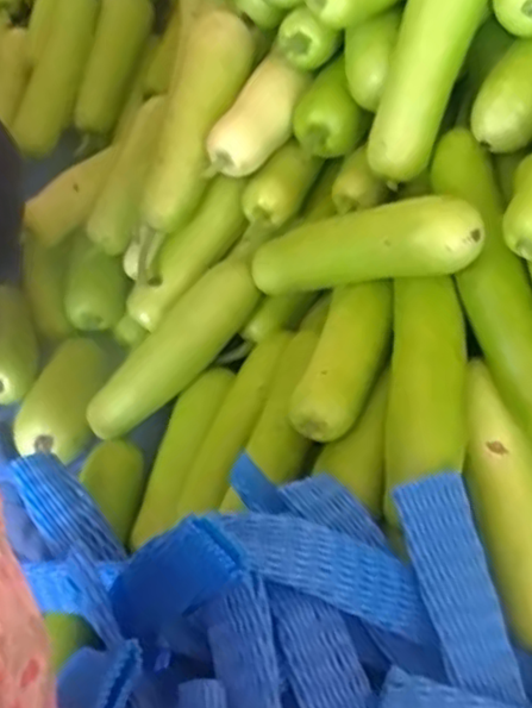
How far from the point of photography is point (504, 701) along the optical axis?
498 mm

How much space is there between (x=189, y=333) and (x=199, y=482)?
142mm

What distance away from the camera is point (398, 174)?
654mm

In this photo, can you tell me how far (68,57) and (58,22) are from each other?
42 mm

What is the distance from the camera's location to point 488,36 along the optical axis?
2.147ft

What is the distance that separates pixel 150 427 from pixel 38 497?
135 mm

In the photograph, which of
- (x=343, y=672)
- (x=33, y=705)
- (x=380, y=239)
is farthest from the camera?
(x=380, y=239)

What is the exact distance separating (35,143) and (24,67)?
9.3 centimetres

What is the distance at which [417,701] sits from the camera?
0.487 metres

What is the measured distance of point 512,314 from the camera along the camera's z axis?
585mm

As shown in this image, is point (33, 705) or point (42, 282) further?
point (42, 282)

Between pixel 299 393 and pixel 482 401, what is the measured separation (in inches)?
5.80

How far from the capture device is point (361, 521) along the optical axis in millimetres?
561

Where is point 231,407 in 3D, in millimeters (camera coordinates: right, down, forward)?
(-32, 50, 714)

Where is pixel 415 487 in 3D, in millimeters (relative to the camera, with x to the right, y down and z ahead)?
(105, 93, 542)

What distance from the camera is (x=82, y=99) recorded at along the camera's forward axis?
3.168 ft

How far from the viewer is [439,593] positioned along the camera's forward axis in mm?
527

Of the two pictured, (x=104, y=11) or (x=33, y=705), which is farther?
(x=104, y=11)

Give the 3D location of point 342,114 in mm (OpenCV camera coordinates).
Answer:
(69, -218, 698)

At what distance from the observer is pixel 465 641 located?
51.7 cm

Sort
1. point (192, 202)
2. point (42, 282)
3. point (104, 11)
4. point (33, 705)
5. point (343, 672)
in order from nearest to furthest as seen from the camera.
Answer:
point (33, 705) → point (343, 672) → point (192, 202) → point (42, 282) → point (104, 11)

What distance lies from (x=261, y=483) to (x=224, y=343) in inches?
8.90

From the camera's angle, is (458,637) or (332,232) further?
(332,232)
